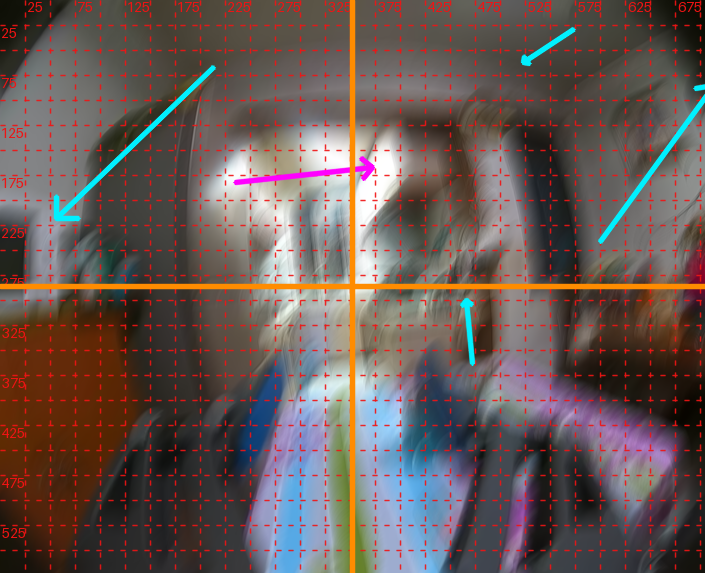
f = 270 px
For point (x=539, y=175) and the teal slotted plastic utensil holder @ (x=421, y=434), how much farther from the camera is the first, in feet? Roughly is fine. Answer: 4
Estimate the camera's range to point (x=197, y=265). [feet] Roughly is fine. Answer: 2
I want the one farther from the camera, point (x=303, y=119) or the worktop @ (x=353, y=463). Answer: point (x=303, y=119)
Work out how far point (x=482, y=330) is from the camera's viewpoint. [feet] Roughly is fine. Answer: 5
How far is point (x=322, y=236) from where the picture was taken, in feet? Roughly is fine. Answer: 12
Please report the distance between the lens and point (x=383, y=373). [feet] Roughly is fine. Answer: 8
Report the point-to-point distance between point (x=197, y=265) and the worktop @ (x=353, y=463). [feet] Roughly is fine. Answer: 2
